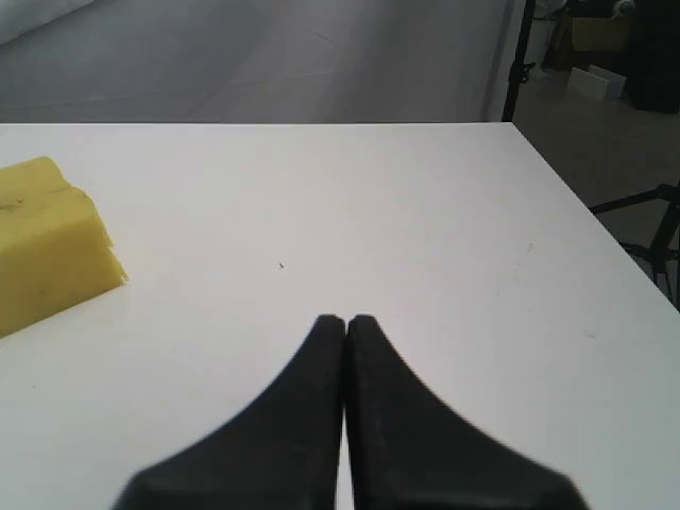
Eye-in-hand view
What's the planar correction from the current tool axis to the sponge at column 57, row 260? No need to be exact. 192 millimeters left; 71 millimeters down
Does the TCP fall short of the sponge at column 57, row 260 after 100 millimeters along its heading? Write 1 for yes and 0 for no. 1
